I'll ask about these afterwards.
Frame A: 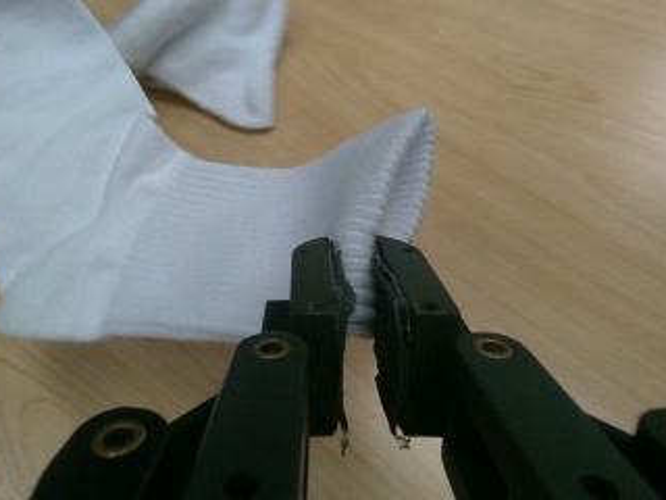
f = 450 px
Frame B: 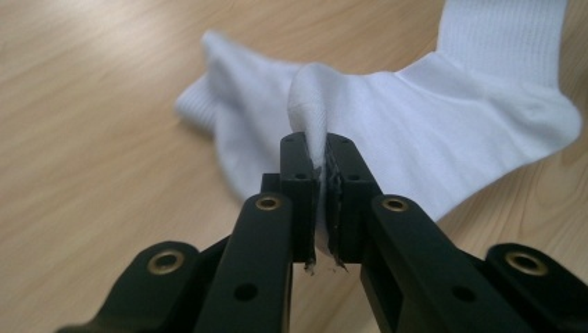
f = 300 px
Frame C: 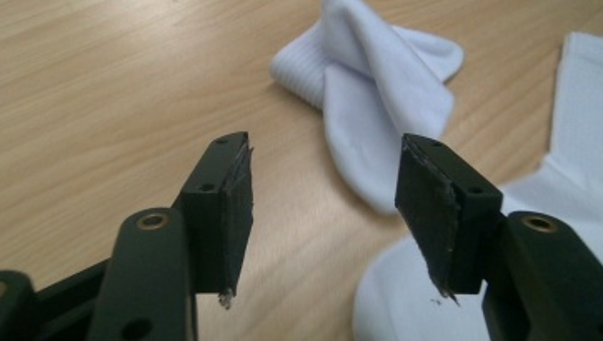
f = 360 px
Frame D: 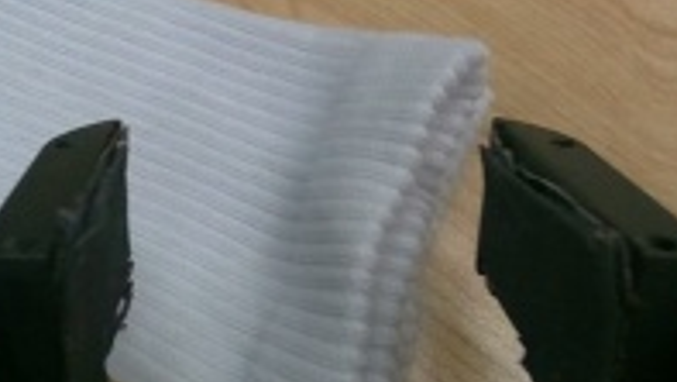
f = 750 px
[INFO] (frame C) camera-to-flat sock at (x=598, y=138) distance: 19.3 centimetres
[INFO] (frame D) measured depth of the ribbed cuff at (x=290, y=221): 12.3 centimetres
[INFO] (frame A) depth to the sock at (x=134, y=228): 16.0 centimetres
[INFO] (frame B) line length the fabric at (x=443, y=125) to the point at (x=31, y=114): 27.5 centimetres
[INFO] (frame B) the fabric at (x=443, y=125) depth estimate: 16.3 centimetres
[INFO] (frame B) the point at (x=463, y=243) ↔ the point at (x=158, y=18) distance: 29.7 centimetres
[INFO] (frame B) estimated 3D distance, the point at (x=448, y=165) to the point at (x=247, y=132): 11.4 centimetres
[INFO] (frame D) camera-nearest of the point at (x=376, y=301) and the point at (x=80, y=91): the point at (x=376, y=301)
